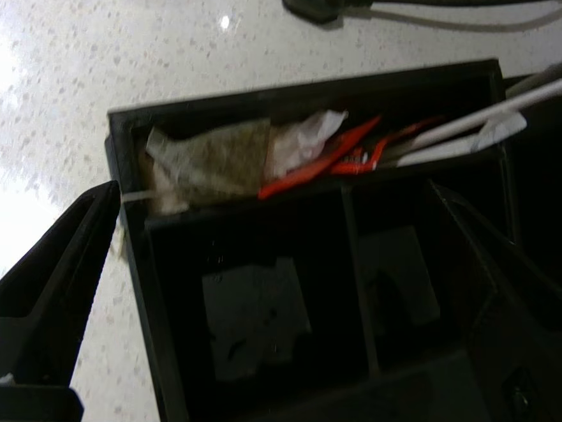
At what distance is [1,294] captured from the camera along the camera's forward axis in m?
0.07

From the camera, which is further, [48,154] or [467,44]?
[467,44]

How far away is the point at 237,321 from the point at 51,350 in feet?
0.47

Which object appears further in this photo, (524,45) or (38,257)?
(524,45)

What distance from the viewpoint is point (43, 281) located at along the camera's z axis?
3.21 inches

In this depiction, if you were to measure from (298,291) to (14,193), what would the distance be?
15.8 centimetres

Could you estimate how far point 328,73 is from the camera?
27.1 cm

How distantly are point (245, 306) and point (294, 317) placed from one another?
0.088 feet

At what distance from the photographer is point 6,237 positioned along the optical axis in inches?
7.73

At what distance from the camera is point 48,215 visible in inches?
8.04

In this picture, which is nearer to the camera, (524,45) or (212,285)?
(212,285)

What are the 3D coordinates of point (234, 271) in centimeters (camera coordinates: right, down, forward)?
(-2.5, 3.2, 21.6)

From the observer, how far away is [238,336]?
0.21 m

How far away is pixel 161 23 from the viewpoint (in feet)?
0.80

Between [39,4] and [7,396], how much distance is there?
24.0cm

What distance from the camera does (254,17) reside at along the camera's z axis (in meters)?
0.26

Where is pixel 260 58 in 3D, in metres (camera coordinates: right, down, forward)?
(-0.013, -0.096, 0.259)
